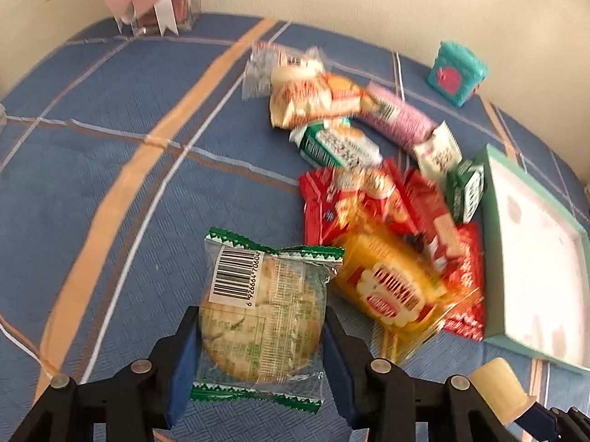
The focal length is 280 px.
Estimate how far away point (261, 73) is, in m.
0.253
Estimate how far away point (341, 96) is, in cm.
21.8
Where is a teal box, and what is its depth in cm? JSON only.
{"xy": [457, 73], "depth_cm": 28.0}
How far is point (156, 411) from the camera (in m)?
0.064
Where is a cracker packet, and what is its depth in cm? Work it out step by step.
Pixel: (264, 298)
Edges: (198, 312), (320, 331)
Size in pixels = √((320 - 198)² + (331 - 312)²) = 123 px
Real size ≈ 4.9 cm
Depth = focal length · real size / size in pixels = 280 · 4.9 / 123 = 11.2 cm
